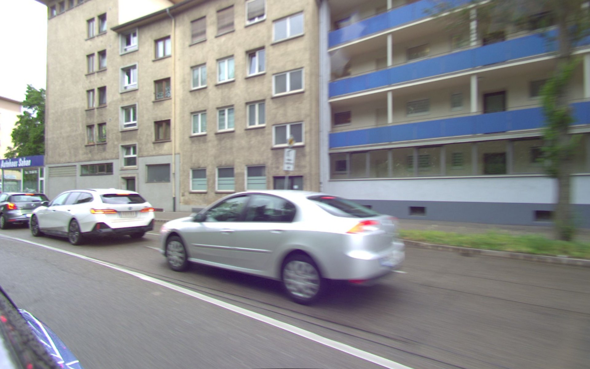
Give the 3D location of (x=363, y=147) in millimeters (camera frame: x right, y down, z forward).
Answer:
(3592, -1717, 15058)

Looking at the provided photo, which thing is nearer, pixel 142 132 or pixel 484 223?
pixel 484 223

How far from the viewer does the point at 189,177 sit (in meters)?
19.4

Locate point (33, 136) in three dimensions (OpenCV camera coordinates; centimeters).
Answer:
(-3021, -529, 3599)

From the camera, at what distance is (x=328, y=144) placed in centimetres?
1622

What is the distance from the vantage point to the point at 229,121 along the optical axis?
18.2 meters

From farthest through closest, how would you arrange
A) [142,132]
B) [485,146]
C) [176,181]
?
1. [142,132]
2. [176,181]
3. [485,146]

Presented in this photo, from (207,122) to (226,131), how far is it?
1.45 m

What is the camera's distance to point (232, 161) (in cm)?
1766

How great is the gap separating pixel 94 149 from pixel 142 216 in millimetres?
19155

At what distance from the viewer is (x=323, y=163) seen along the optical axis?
16.1 meters

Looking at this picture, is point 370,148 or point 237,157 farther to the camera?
point 237,157

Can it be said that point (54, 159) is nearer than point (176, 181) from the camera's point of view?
No

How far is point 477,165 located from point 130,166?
2290cm

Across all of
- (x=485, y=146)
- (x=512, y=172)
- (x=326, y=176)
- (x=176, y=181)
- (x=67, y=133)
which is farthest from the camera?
(x=67, y=133)

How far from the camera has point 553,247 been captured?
6.92 metres

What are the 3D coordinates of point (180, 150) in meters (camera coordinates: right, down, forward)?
(-7.16, -2.10, 19.91)

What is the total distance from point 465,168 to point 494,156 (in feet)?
4.25

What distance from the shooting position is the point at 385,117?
15.9m

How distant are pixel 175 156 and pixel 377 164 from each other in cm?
1283

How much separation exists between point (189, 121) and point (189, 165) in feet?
8.82

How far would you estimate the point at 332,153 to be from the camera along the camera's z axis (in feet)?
52.9

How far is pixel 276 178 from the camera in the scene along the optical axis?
1630 centimetres
